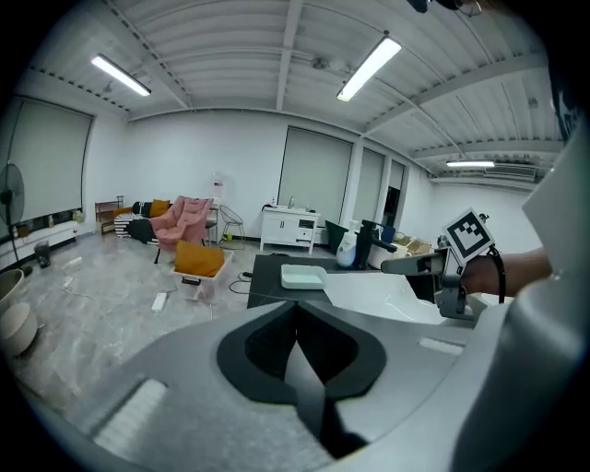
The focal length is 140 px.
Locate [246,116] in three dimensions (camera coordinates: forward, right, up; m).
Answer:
(2.244, -0.992, 2.433)

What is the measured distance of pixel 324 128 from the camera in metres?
2.59

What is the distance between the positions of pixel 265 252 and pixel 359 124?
3339mm

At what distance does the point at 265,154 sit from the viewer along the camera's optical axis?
253.5 cm

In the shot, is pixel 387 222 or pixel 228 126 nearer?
pixel 228 126

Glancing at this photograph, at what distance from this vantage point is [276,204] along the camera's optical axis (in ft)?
9.18

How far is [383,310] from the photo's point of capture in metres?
0.29

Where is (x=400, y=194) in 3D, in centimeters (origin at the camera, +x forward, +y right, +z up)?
(339.6, 305.5, 120.9)

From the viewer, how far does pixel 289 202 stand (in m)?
2.95

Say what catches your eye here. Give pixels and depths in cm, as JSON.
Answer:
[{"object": "tray", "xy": [301, 276], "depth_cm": 38.3}]

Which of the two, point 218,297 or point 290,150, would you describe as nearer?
point 218,297

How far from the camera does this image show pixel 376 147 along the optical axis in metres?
2.84

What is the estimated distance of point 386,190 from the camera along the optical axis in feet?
10.32

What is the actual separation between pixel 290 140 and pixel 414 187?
369.2 cm

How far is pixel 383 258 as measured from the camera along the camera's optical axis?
0.49 metres

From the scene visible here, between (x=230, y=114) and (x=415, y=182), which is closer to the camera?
(x=230, y=114)

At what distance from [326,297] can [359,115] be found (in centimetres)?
336.9

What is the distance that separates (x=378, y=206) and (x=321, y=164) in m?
1.85
